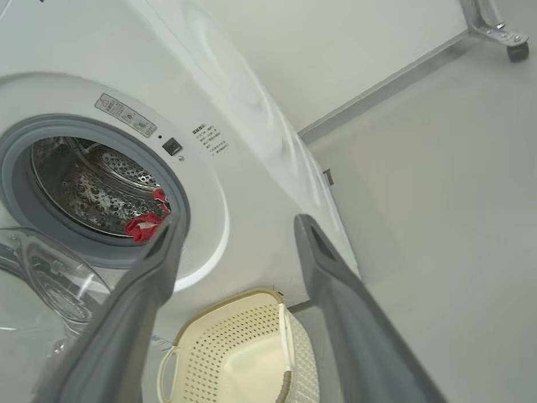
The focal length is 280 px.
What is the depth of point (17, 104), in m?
0.348
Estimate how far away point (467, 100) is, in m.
0.717
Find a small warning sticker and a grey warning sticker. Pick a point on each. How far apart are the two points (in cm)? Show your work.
Small warning sticker: at (207, 134), depth ≈ 37.0 cm
Grey warning sticker: at (107, 105), depth ≈ 35.8 cm
Difference in the image plane ≈ 13.2 cm
Depth difference = 37.0 - 35.8 = 1.2 cm
Straight-line distance = sqrt(difference in the image plane^2 + depth difference^2) = sqrt(13.2^2 + 1.2^2) = 13.3 cm
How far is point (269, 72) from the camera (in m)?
0.880
